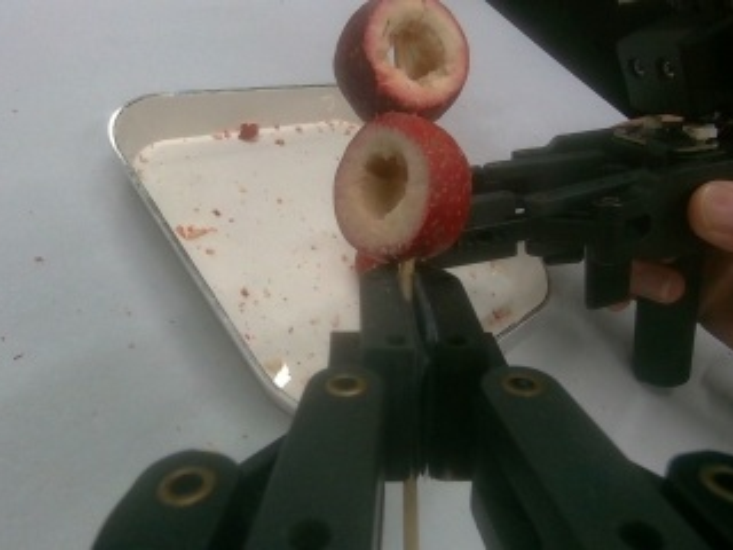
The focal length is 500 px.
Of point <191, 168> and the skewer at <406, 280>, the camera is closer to the skewer at <406, 280>.
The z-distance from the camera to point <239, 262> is 7 in.
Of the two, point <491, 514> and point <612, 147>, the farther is point <612, 147>.
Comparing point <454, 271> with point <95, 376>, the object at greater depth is point <454, 271>.
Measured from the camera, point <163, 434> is 5 in away.
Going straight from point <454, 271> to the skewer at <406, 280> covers 5 in.
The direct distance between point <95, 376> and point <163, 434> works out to 1 in.
